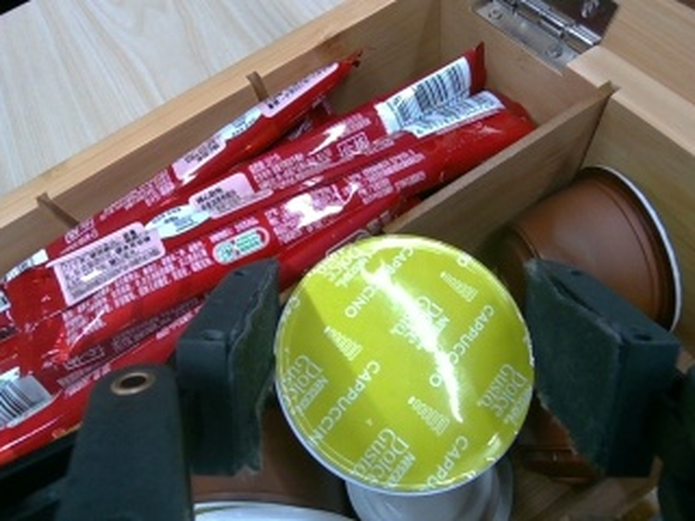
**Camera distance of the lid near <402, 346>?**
Around 0.081 meters

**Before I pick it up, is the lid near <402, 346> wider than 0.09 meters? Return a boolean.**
False

